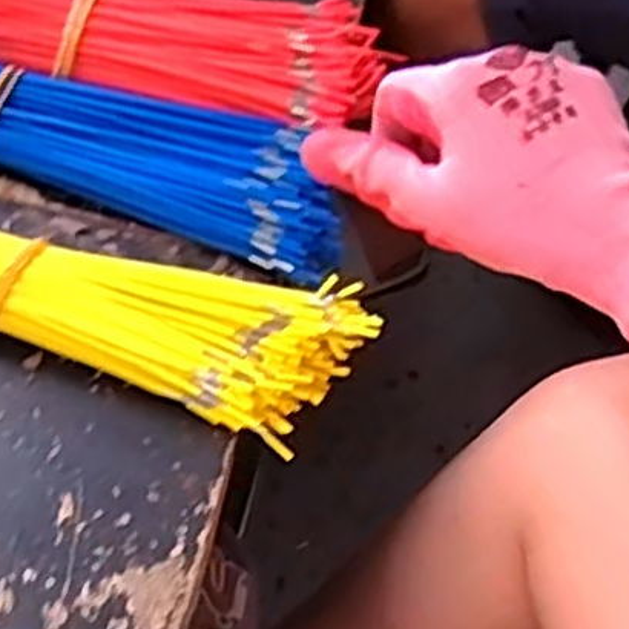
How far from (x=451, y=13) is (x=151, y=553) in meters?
0.370

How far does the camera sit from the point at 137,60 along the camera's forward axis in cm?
48.0

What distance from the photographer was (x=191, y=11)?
500 millimetres

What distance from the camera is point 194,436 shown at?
0.387 meters

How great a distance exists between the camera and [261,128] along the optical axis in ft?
1.536

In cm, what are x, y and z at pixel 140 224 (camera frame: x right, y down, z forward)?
(-8.0, -4.0, 44.7)

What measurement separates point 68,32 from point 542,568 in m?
0.338

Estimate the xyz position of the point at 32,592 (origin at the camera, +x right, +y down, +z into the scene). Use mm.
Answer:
(-103, 102, 340)

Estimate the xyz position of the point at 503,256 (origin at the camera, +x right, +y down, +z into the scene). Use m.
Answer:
(0.068, -0.019, 0.363)

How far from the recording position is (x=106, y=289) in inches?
15.59

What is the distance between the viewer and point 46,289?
1.282 ft

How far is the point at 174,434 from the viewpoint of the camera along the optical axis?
387 mm

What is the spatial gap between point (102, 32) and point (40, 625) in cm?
28.9

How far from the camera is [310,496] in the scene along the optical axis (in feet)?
3.318

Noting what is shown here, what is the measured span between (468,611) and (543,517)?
6.8cm

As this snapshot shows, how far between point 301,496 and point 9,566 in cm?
67.9

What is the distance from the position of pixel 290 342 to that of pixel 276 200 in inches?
3.22

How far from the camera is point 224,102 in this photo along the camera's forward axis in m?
0.475
